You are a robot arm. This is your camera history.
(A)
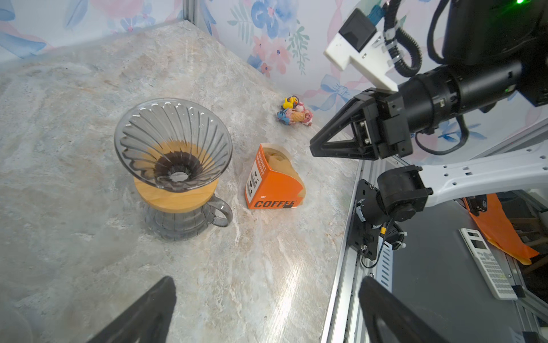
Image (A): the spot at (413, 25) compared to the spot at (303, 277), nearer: the spot at (303, 277)
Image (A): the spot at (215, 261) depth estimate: 315 mm
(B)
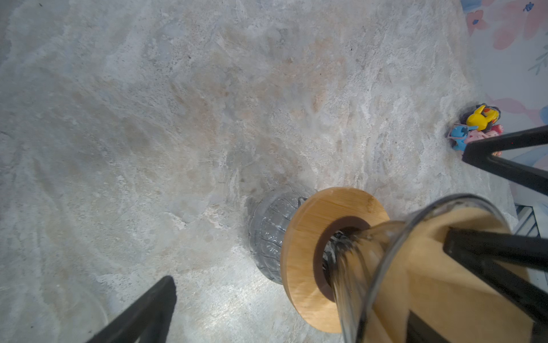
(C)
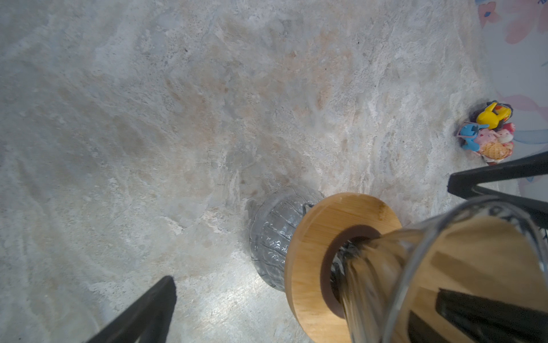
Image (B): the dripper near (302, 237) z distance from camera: 131 mm
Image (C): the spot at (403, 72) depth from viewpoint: 291 mm
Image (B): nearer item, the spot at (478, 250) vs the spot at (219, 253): the spot at (478, 250)
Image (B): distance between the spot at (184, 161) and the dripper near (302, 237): 147 mm
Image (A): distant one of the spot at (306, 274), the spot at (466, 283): the spot at (466, 283)
